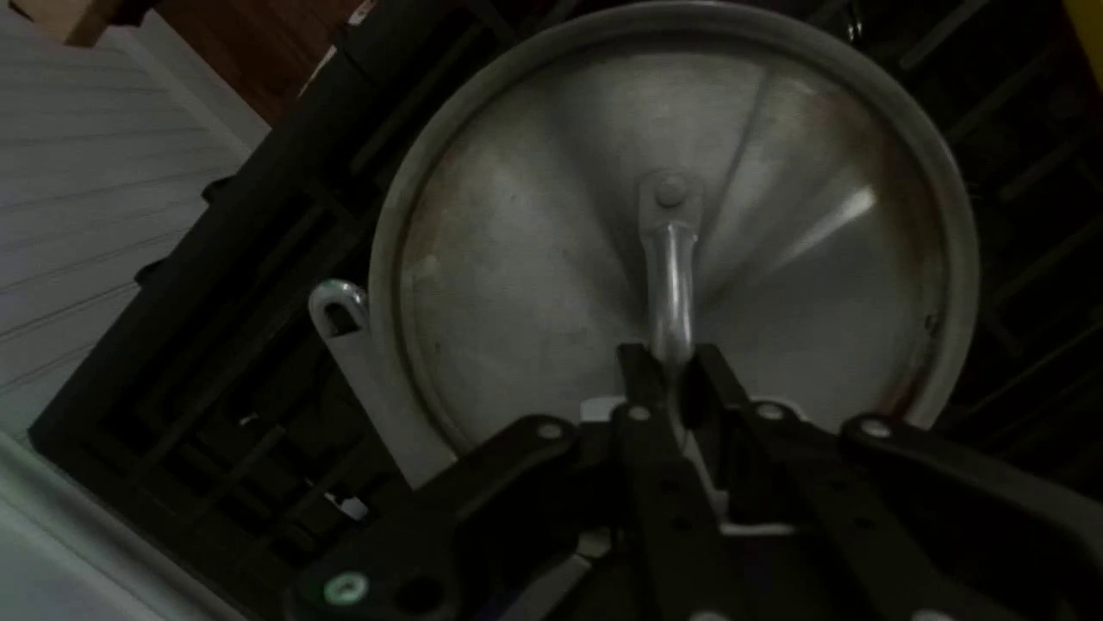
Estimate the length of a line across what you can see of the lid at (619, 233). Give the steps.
Actual span ≈ 17.9 cm
Edges: (370, 263), (966, 193)
Apparent span = √((966 − 370)² + (263 − 193)²) = 600 px
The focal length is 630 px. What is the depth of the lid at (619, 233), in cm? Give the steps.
Distance from the camera = focal length × actual span ÷ apparent span = 630 × 17.9 ÷ 600 = 18.8 cm
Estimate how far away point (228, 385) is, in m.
0.446
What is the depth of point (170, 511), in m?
0.484
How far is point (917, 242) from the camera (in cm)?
19.1
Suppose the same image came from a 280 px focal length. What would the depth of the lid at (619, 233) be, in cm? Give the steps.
Distance from the camera = focal length × actual span ÷ apparent span = 280 × 17.9 ÷ 600 = 8.4 cm
